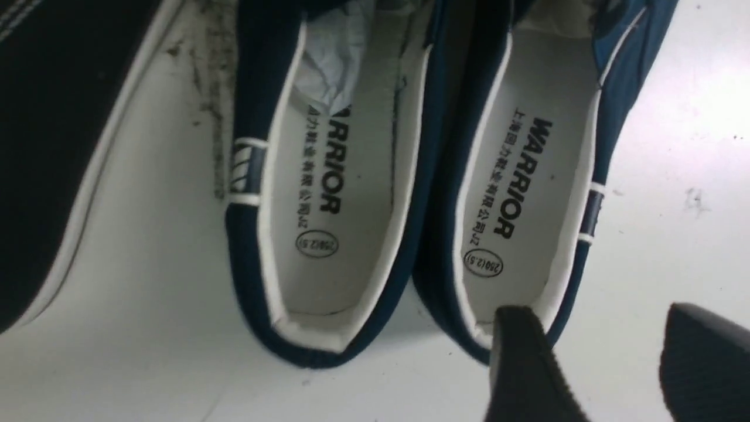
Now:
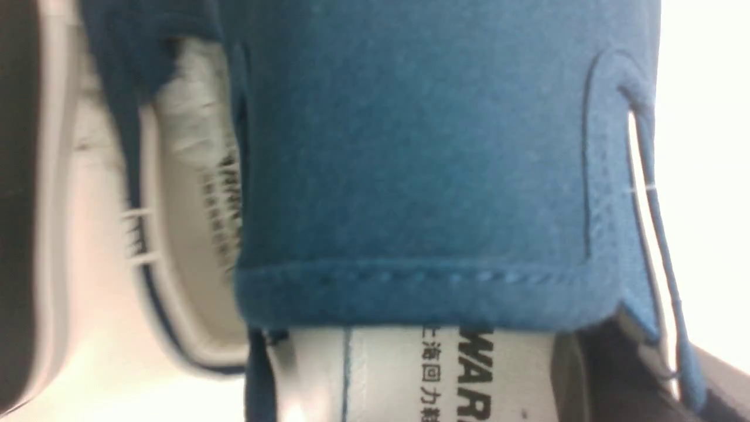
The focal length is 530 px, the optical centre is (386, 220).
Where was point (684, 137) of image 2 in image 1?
out of view
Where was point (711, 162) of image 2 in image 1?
out of view
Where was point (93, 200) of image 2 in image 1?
[165, 114]
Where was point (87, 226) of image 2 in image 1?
[149, 140]
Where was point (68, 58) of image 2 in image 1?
out of view
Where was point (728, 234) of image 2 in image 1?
out of view
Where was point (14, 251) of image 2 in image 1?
[78, 146]
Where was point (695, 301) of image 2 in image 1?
hidden
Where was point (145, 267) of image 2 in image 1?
[254, 206]
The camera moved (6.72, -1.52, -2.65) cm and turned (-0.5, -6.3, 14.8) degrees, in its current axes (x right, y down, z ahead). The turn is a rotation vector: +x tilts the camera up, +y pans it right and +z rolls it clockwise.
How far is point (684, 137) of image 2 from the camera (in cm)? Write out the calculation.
In image 1: out of view, so can't triangulate
Depth ≈ 26.9 cm
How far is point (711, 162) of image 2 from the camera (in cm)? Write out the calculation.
In image 1: out of view, so can't triangulate
Depth ≈ 27.1 cm
